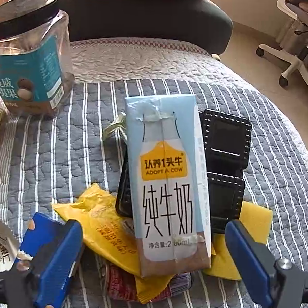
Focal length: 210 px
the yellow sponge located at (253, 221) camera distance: 0.20 metres.
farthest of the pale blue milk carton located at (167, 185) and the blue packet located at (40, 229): The blue packet.
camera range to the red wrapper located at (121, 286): 0.15 metres.
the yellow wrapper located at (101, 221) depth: 0.18 metres.
